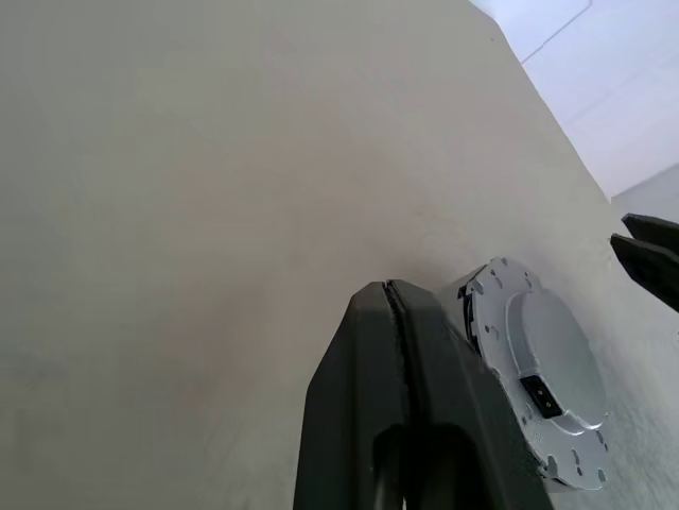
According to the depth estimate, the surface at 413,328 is 0.071 m from the camera.
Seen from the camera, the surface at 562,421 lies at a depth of 0.142 m.
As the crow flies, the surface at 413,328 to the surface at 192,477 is 0.064 m.
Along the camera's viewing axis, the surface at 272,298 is 0.132 m out.
